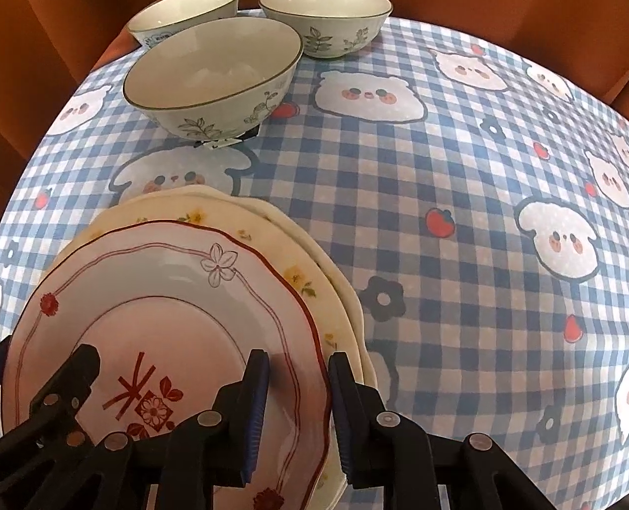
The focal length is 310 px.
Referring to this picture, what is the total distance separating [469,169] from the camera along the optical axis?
0.735ft

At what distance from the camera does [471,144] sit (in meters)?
0.235

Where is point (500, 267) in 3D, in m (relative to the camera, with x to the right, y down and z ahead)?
(0.135, 0.006, 0.192)

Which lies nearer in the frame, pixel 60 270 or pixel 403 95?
pixel 60 270

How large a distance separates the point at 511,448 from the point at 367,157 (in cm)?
23.4

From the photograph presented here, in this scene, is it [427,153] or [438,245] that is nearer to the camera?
[438,245]

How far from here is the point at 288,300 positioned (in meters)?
0.120

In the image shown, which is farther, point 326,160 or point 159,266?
point 326,160

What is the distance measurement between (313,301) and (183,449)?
8.7cm

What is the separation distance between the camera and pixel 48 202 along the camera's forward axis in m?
0.207

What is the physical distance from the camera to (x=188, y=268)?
13.4 cm

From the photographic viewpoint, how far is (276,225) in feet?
0.499

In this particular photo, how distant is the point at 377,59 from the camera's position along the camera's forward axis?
11.02 inches

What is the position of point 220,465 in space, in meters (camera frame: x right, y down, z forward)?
(-0.022, 0.050, 0.058)

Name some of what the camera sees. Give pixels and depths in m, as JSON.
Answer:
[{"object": "pink plate", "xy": [160, 292], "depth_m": 0.136}, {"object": "tablecloth", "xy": [498, 166], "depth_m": 0.228}]

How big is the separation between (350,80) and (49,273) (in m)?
0.288

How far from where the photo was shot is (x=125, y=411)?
11.9 cm

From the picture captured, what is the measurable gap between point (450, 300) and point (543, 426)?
0.125 meters
